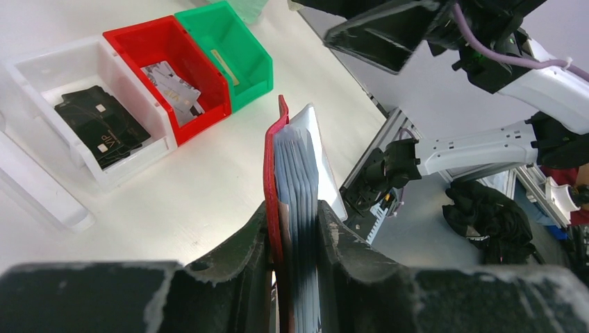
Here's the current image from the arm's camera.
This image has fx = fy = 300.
In image terms, the vertical direction the red cover located at x=283, y=284 must move to reach the white bin located at x=60, y=71 is up.
Pushing the green bin located at x=211, y=22 to the red cover located at x=283, y=284 moves it, in depth from the camera, closer
In the photo, the white bin located at x=60, y=71 appears, relative to the green bin located at x=211, y=22, more to the left.
Which way the red cover located at x=283, y=284 moves to reach the white bin located at x=60, y=71, left or right in the image: left.
Along the image's vertical axis, the green bin located at x=211, y=22 is displaced from the red cover located at x=283, y=284 in this direction: up.
Relative to the white bin located at x=60, y=71, the red cover located at x=283, y=284 in camera depth is closer.
